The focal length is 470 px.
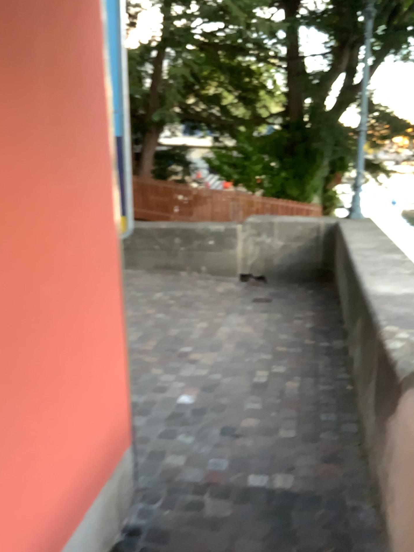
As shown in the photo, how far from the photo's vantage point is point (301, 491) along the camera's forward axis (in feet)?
6.75

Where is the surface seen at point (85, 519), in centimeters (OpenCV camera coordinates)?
(-41, 81, 158)

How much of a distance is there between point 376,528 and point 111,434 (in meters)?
1.08

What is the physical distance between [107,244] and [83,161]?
332mm

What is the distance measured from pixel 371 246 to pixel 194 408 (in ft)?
7.17

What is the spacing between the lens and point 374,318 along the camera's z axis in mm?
2205

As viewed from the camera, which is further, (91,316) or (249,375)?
(249,375)

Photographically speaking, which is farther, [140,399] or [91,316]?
[140,399]

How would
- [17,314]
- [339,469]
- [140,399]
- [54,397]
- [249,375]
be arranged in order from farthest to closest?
[249,375]
[140,399]
[339,469]
[54,397]
[17,314]

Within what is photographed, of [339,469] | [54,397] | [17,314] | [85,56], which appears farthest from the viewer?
[339,469]

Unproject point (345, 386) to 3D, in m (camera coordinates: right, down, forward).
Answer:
(0.88, 0.70, 3.00)

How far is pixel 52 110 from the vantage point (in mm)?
1274

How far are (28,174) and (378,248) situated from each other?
3284 millimetres

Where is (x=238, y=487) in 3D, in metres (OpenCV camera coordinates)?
(0.14, 0.93, 2.09)

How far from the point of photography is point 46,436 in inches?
51.3

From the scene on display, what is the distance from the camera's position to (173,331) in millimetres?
4071

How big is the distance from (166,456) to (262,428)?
1.84 feet

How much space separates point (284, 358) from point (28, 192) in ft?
8.74

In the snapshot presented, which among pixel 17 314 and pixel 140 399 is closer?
pixel 17 314

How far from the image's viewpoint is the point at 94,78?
1.49 m

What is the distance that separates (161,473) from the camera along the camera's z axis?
2.19 meters

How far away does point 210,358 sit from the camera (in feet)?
11.6

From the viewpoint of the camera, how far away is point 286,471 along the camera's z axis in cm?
219
